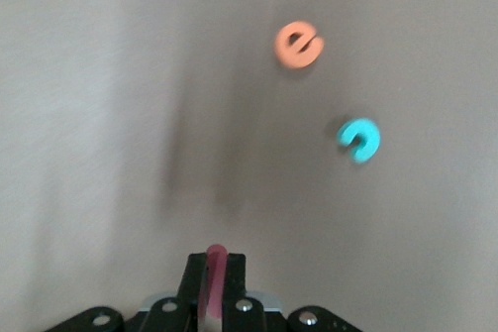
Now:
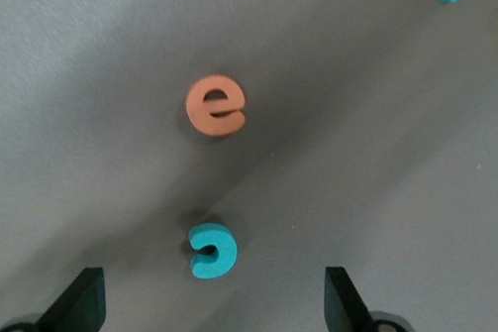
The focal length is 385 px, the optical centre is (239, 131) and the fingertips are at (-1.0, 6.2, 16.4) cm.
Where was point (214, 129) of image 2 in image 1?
[308, 59]
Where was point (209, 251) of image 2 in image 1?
[358, 139]
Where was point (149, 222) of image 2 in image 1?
[309, 147]
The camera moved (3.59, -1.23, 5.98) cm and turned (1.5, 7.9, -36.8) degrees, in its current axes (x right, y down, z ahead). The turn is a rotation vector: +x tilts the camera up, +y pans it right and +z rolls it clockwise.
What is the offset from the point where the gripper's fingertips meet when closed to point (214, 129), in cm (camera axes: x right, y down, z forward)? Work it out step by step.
In image 1: (308, 59)
Lens distortion: small
With the camera's turn undone = (308, 59) rotated by (-1.5, -7.9, 36.8) degrees = (283, 108)
Disparity in x = 283 - 214 = 69 px
Pixels from centre = 283 - 239 = 44 px
Depth = (focal length * move right - pixels from centre * move ahead) / disparity = (385 * 3.59 - 44 * 5.98) / 69 = (1382.15 - 263.12) / 69 = 1119.03 / 69 = 16.2 cm
Right of the camera = (x - centre x) * depth / focal length = (214 - 239) * 16.2 / 385 = -1.1 cm
Down from the camera = (y - centre y) * depth / focal length = (129 - 131) * 16.2 / 385 = -0.1 cm
Offset = (right, down, depth) - fingertips = (-1.1, -0.1, 16.2) - (-1.0, 6.2, 16.4) = (-0.1, -6.3, -0.2) cm
If I closed now, would that point be between the fingertips? no
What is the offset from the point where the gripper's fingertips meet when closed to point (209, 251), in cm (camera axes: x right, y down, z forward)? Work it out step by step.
In image 1: (358, 139)
Lens distortion: small
With the camera's turn undone = (358, 139) rotated by (-1.5, -7.9, 36.8) degrees = (275, 200)
Disparity in x = 275 - 209 = 66 px
Pixels from centre = 275 - 239 = 36 px
Depth = (focal length * move right - pixels from centre * move ahead) / disparity = (385 * 3.59 - 36 * 5.98) / 66 = (1382.15 - 215.28) / 66 = 1166.87 / 66 = 17.7 cm
Right of the camera = (x - centre x) * depth / focal length = (209 - 239) * 17.7 / 385 = -1.4 cm
Down from the camera = (y - centre y) * depth / focal length = (251 - 131) * 17.7 / 385 = 5.5 cm
Offset = (right, down, depth) - fingertips = (-1.4, 5.5, 17.7) - (-1.0, 6.2, 16.4) = (-0.4, -0.7, 1.3) cm
If I closed now, would that point be between the fingertips? maybe
